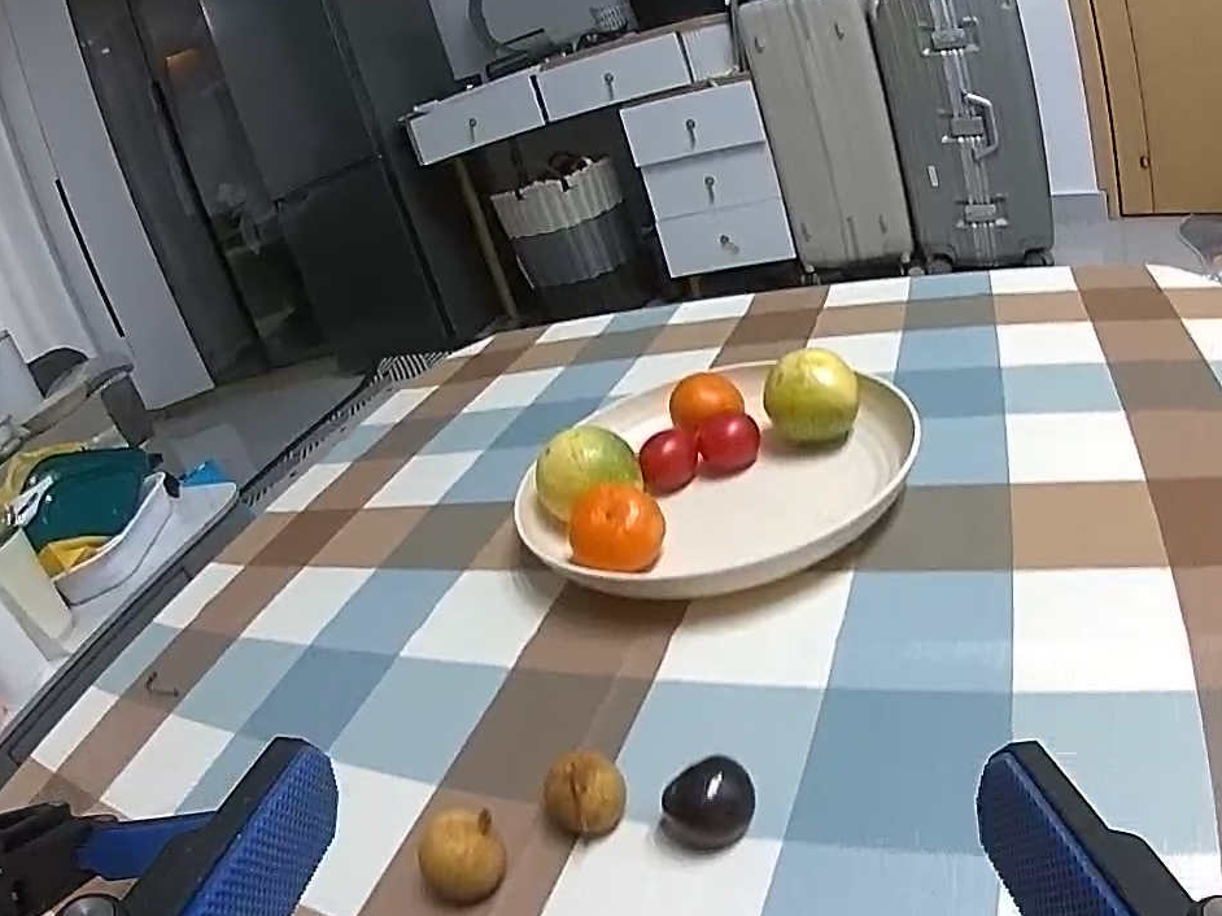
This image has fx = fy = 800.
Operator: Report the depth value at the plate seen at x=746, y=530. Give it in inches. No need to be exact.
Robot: The plate seen at x=746, y=530 sits about 13in away.
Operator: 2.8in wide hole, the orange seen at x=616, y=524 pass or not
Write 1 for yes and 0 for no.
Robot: 1
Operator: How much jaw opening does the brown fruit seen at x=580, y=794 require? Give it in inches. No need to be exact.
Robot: I'd estimate 1in.
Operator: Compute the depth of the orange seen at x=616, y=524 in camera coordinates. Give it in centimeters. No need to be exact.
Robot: Its depth is about 31cm.
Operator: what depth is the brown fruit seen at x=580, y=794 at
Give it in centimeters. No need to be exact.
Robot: Close to 21cm.
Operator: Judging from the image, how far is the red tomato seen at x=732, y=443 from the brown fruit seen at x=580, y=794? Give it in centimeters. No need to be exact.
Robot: The distance is about 19cm.
